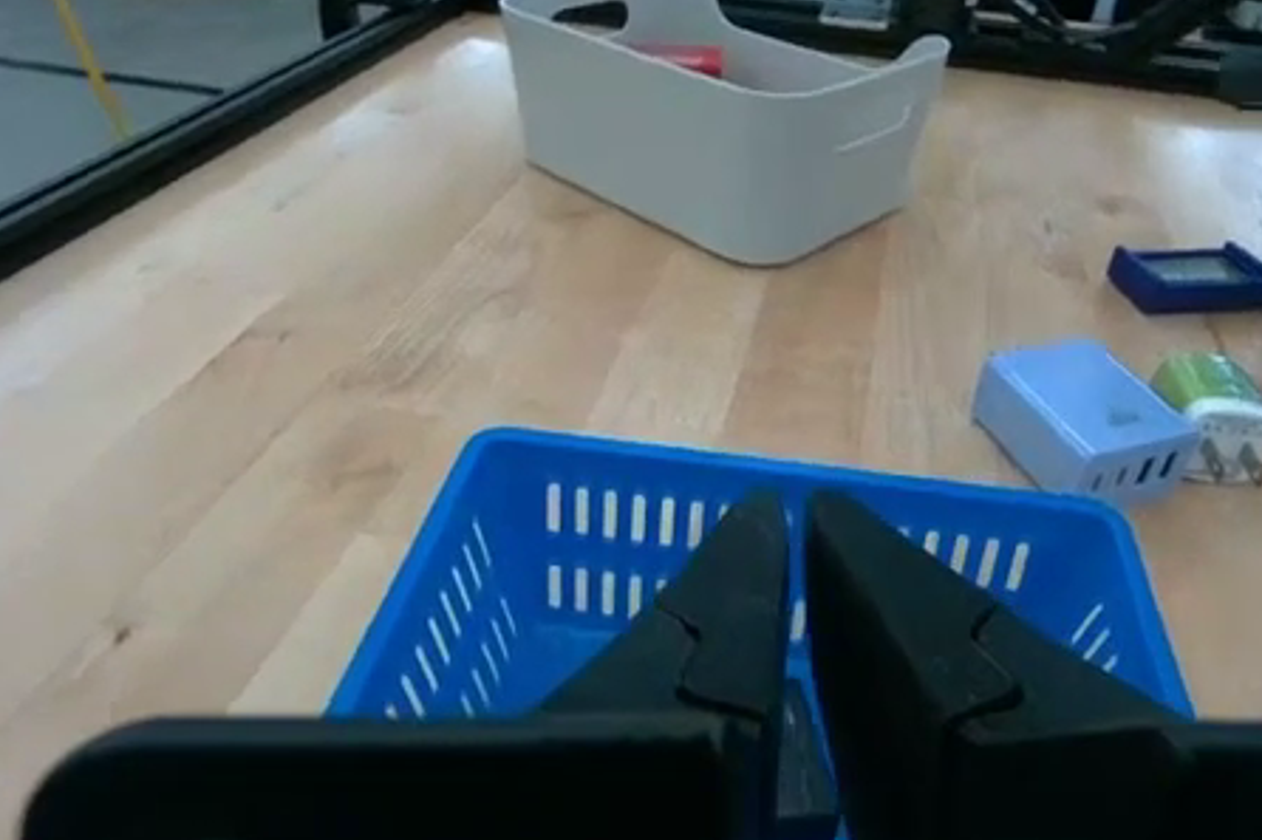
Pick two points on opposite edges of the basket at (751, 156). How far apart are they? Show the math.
Physical size: about 20.7 cm
Edge pixels: (509, 61), (908, 168)
Size in pixels = sqrt((908 - 509)^2 + (168 - 61)^2) = 413 px
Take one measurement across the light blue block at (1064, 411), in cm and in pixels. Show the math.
Physical size: about 6.9 cm
Edge pixels: (1000, 355), (1161, 494)
Size in pixels = sqrt((1161 - 1000)^2 + (494 - 355)^2) = 213 px
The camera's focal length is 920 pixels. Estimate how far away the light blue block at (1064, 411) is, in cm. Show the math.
Distance from the camera = focal length * physical size / size in pixels = 920 * 6.9 / 213 = 29.8 cm
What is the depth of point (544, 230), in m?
0.44
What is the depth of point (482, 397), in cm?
33.3
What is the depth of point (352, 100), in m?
0.57
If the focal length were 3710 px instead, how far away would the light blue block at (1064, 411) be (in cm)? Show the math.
Distance from the camera = focal length * physical size / size in pixels = 3710 * 6.9 / 213 = 120.2 cm
